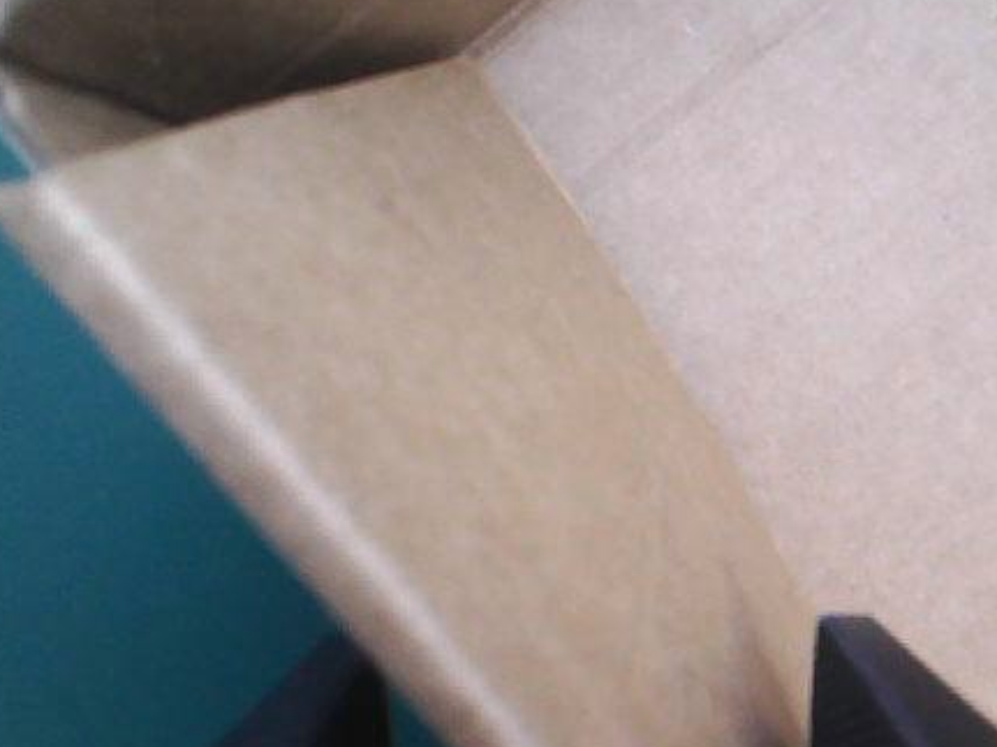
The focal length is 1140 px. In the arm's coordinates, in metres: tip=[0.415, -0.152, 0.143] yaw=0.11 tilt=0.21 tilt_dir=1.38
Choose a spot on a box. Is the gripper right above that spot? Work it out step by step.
Box: pixel (637, 292)
Spot straight below the gripper: (601, 708)
Offset right in the picture: about 0.011 m
Offset up in the picture: about 0.039 m
Picture right, in the arm's axes = (cos(yaw), sin(yaw)) = (cos(0.11), sin(0.11)) = (0.994, 0.110)
Picture up, in the arm's axes = (-sin(yaw), cos(yaw)) = (-0.110, 0.994)
Move = offset right * picture right + offset up * picture up = 0.011 * (0.994, 0.110) + 0.039 * (-0.110, 0.994) = (0.007, 0.040) m
New position = tip + move = (0.415, -0.152) + (0.007, 0.040) = (0.422, -0.112) m
Length of the move = sqrt(0.007^2 + 0.040^2) = 0.041 m
Lined up (within 0.02 m)? 0.041 >= 0.02, so no
